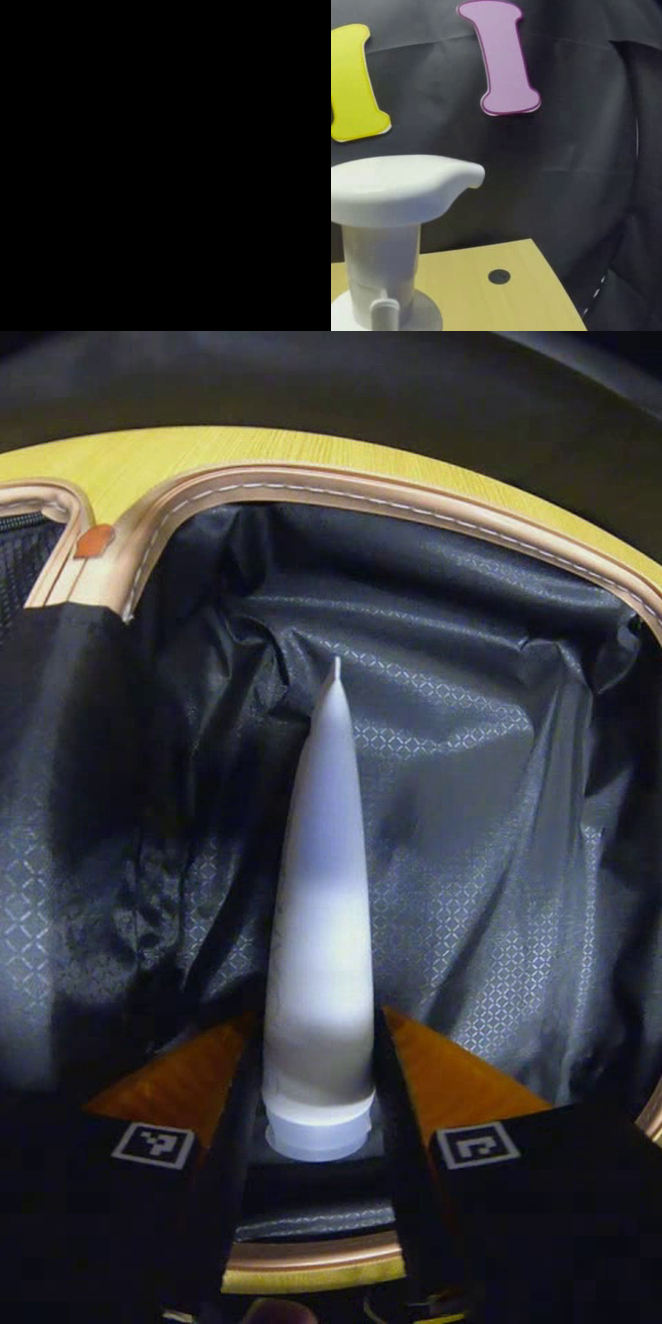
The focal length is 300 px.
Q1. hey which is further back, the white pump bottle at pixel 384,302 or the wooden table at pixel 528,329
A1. the wooden table

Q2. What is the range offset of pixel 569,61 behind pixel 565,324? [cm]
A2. around 22.3 centimeters

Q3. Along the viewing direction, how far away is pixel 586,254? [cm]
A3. around 88.6 centimeters

